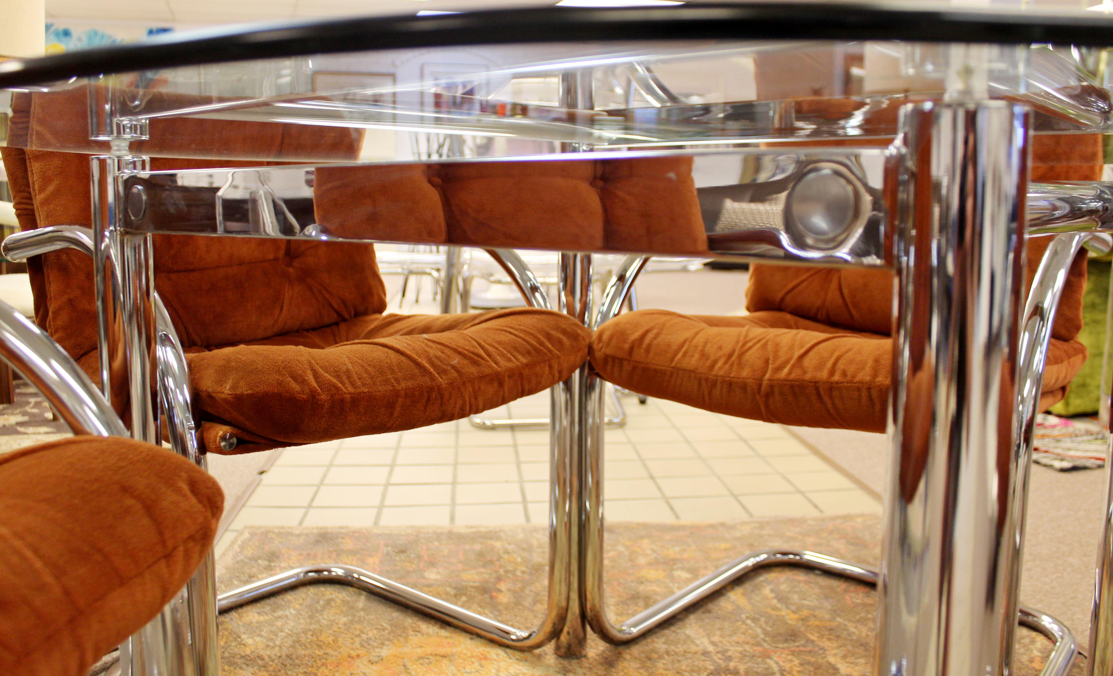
The length of the orange seat cushion at [771, 366] is about 0.47 meters.
The nearer to the camera, of the orange seat cushion at [771, 366] and the orange backrest cushion at [876, 284], is the orange seat cushion.
The distance between the lens and the chrome table leg at [577, 437] is 1.22 meters.
